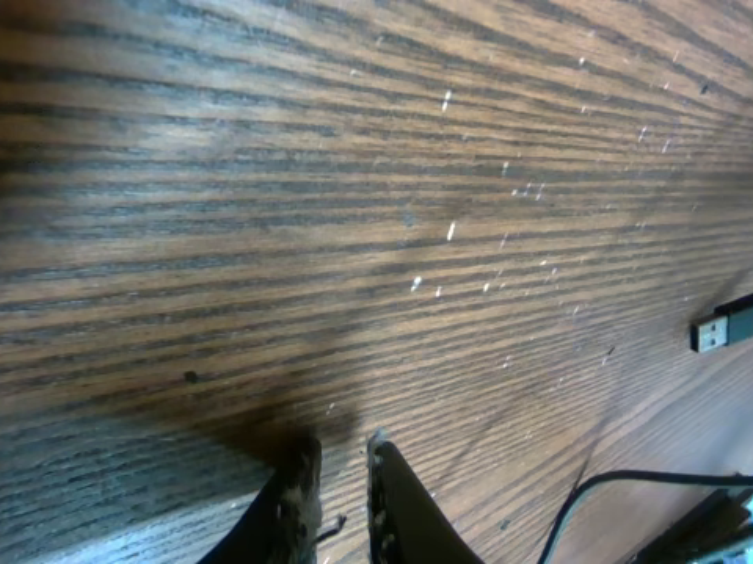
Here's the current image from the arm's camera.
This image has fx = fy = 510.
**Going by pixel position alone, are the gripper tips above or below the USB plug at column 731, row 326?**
below

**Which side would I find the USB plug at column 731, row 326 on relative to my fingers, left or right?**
right

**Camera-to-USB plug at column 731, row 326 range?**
~191 mm

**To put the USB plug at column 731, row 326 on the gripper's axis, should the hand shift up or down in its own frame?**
down

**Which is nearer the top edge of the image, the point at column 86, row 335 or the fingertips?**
the point at column 86, row 335

